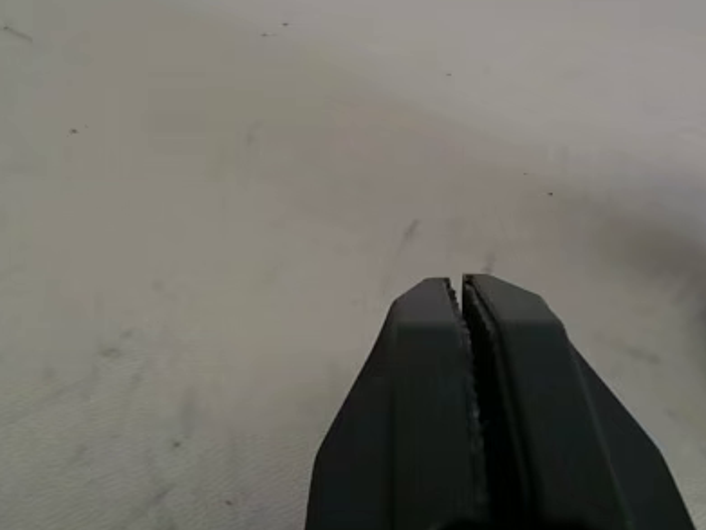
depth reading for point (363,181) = 186 mm
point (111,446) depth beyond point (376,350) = 36 mm
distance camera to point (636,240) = 198 mm
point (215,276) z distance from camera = 148 mm
